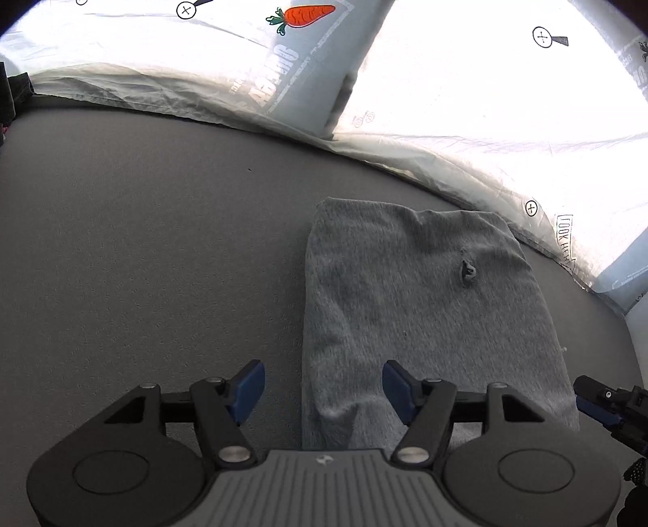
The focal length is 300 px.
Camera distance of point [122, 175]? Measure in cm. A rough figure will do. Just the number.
23
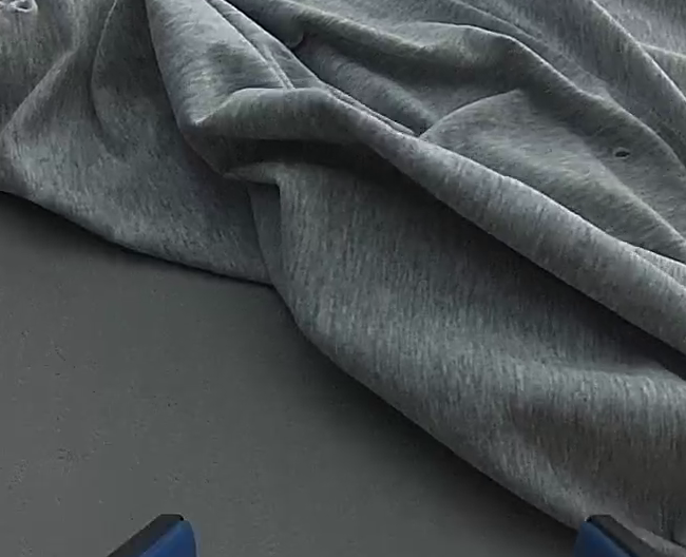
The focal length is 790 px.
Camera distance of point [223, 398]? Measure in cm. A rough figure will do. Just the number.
23
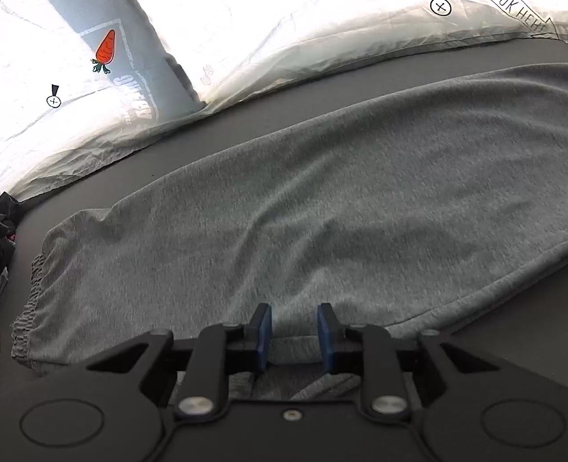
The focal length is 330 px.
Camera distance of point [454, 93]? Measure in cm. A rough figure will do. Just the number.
27
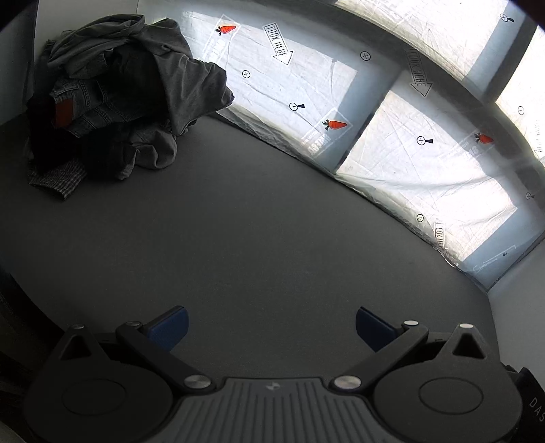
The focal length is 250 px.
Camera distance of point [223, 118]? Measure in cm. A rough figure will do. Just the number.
81
